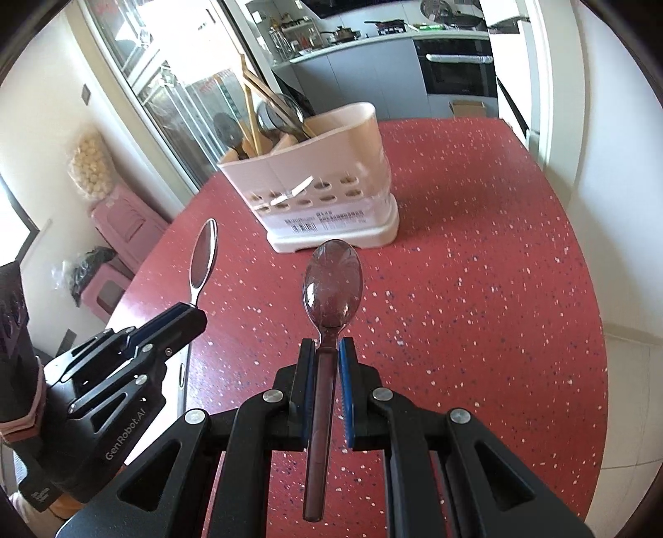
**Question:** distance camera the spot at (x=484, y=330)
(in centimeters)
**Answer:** 17.2 cm

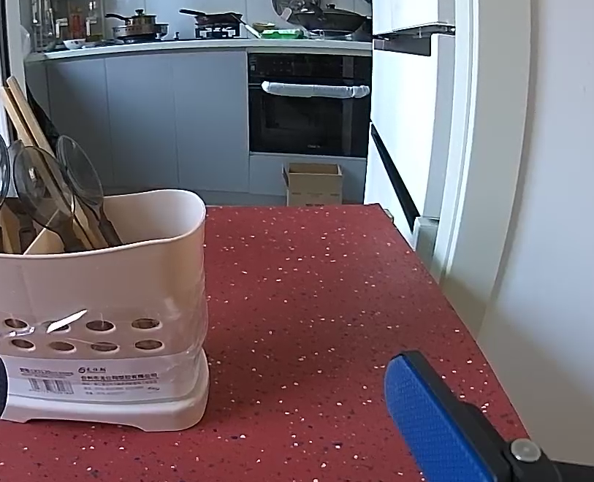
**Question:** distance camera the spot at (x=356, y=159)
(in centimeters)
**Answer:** 200.6 cm

